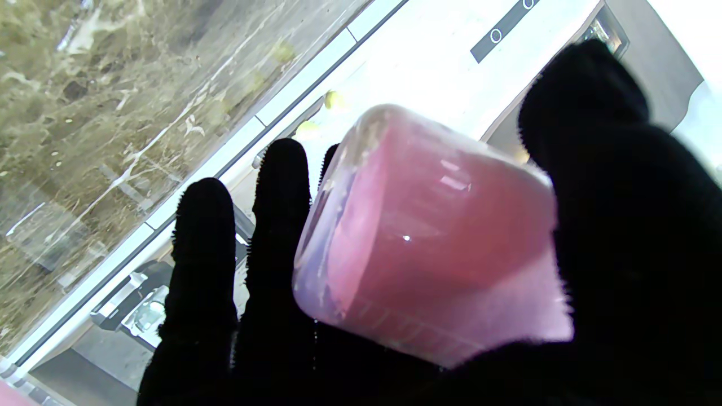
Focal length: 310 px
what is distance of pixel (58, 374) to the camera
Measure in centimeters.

Approx. 45.1 centimeters.

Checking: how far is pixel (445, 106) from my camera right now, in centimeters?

Approx. 63.8 centimeters.

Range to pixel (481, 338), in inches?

Approx. 2.9 inches.

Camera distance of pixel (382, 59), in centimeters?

Approx. 58.5 centimeters.

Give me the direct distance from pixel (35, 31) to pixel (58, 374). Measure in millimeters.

Approx. 576 millimeters.

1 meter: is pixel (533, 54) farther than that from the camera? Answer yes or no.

No.

